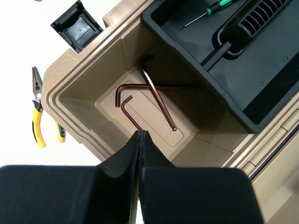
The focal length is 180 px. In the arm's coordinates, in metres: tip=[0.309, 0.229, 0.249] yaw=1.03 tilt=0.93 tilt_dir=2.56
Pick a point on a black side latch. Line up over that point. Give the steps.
Black side latch: at (77, 25)
Spot straight below the gripper: (139, 127)
Error right in the picture ~ -0.088 m
Error up in the picture ~ 0.140 m
Picture right, in the arm's axes = (cos(yaw), sin(yaw)) = (cos(1.03), sin(1.03)) = (0.515, 0.857)
Picture up, in the arm's axes = (-sin(yaw), cos(yaw)) = (-0.857, 0.515)
Move = error right * picture right + error up * picture up = -0.088 * (0.515, 0.857) + 0.140 * (-0.857, 0.515) = (-0.165, -0.003) m
New position = tip + move = (0.309, 0.229) + (-0.165, -0.003) = (0.144, 0.226) m
Length of the move = sqrt((-0.165)**2 + (-0.003)**2) = 0.165 m
Lined up already (within 0.02 m)? 0.165 >= 0.02, so no
